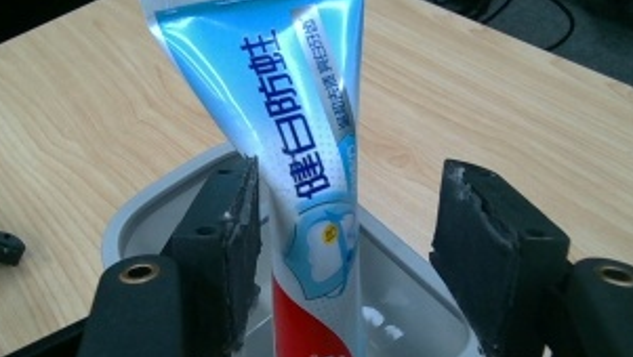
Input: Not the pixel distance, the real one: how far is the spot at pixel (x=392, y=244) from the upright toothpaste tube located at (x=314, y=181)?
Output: 5.8 cm
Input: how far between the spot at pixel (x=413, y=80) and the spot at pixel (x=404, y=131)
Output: 5.8 cm
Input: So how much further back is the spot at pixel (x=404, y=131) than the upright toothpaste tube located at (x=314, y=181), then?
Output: 23.6 cm
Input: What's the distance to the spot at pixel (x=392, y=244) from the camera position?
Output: 14.5 cm
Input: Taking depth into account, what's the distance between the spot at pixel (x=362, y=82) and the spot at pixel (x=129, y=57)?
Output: 21.2 cm
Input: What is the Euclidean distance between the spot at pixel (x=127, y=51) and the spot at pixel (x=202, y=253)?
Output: 39.9 cm
